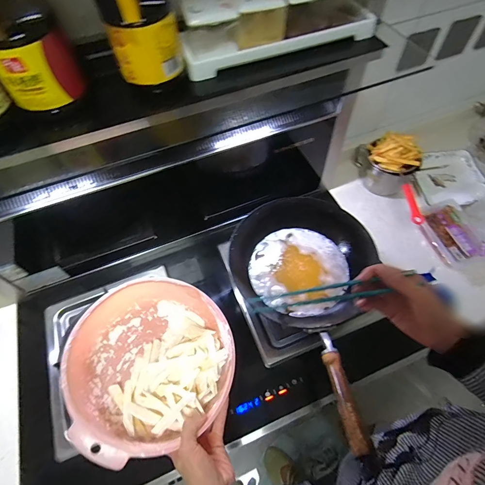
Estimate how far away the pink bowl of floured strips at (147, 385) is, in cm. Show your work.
Opposite edges: (147, 278), (147, 458)
Physical size ~ 27.1 cm
Size in pixels = 458 - 278 = 180 px
Focal length ~ 310 px
Depth = focal length * physical size / size in pixels = 310 * 27.1 / 180 = 46.7 cm
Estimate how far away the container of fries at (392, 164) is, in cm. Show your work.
Opposite edges: (354, 161), (422, 161)
Physical size ~ 19.0 cm
Size in pixels = 422 - 354 = 68 px
Depth = focal length * physical size / size in pixels = 310 * 19.0 / 68 = 86.6 cm
